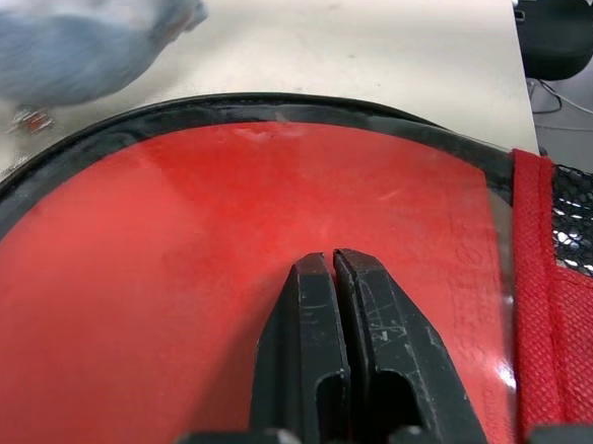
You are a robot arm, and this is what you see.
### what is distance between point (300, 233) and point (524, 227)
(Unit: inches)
2.7 inches

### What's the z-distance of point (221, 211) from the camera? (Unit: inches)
4.9 inches

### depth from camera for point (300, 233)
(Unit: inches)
4.6 inches

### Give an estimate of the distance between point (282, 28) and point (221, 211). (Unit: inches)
6.4 inches

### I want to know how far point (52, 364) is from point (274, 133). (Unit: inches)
3.9 inches

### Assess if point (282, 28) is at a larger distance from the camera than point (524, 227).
yes

